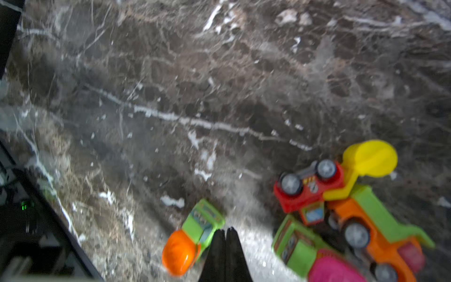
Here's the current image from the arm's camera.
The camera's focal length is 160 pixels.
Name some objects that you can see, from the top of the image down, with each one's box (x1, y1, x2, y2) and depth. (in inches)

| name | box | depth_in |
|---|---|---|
| red yellow toy truck | [274, 159, 344, 225] | 4.0 |
| green orange toy truck | [326, 184, 435, 282] | 3.4 |
| green orange toy truck | [162, 199, 225, 276] | 4.7 |
| green orange toy truck | [272, 215, 365, 282] | 3.8 |

